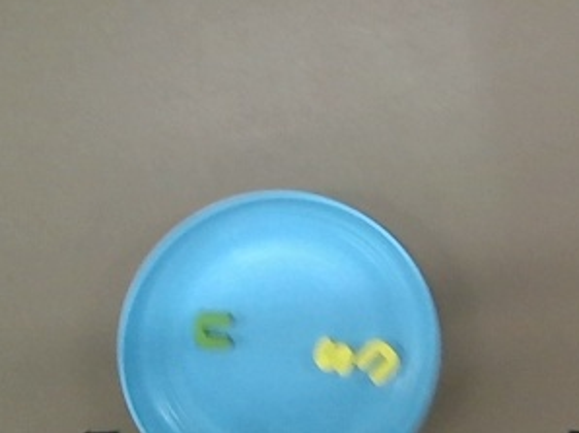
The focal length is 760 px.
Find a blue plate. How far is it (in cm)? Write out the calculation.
Position in the image: (278, 344)
Opposite edges: (119, 350), (440, 350)
Size in pixels = 440 - 119 = 321 px
Actual size ≈ 19.9 cm
Depth = focal length × actual size / size in pixels = 760 × 19.9 / 321 = 47.1 cm
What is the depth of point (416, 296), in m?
0.48
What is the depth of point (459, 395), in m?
0.50
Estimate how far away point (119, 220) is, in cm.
48.2
